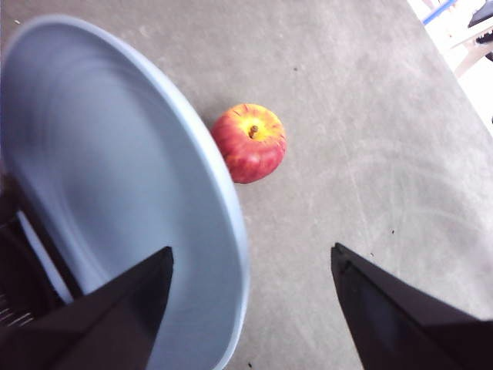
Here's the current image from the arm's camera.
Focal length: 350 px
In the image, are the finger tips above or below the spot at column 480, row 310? Above.
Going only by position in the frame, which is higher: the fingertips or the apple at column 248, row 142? The apple at column 248, row 142.
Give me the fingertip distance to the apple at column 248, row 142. Approximately 211 millimeters.
